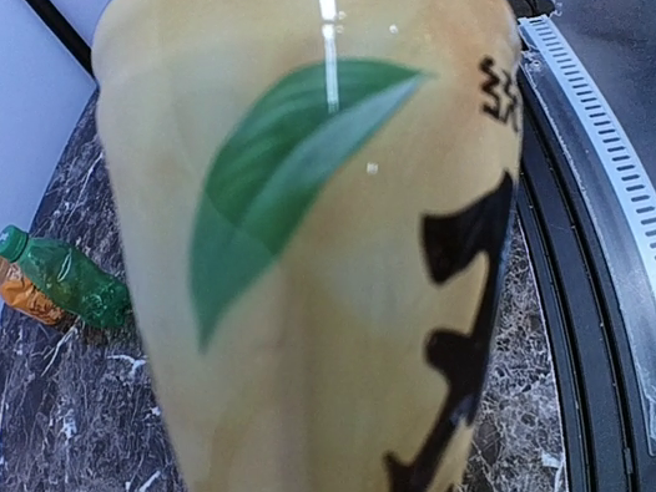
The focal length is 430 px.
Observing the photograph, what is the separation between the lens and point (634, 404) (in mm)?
222

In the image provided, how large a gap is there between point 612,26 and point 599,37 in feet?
0.12

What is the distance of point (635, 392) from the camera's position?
225 millimetres

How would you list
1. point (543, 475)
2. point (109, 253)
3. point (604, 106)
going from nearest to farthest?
1. point (543, 475)
2. point (604, 106)
3. point (109, 253)

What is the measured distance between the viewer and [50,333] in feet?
1.49

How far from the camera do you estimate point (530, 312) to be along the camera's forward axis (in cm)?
28.4

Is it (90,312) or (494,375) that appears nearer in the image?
(494,375)

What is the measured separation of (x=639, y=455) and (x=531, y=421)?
0.268ft

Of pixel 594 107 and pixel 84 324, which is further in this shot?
pixel 84 324

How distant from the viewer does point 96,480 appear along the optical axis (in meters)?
0.33

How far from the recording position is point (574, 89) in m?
0.36

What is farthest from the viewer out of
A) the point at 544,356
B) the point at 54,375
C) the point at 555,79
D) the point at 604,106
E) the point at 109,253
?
the point at 109,253

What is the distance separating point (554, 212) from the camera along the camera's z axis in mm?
313

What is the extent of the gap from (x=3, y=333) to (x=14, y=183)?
27.7 cm

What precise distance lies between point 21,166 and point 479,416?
2.611 feet

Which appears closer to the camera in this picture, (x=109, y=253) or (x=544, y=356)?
(x=544, y=356)

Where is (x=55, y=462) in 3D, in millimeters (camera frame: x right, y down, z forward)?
(-289, 237, 354)

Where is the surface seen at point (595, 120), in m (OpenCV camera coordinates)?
(0.252, -0.115, 0.336)

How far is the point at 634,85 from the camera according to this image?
13.29 inches

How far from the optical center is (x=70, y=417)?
0.38 m

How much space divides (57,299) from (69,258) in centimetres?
4.3

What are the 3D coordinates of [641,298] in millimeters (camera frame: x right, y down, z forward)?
(228, 39, 253)

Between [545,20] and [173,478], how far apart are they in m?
0.62
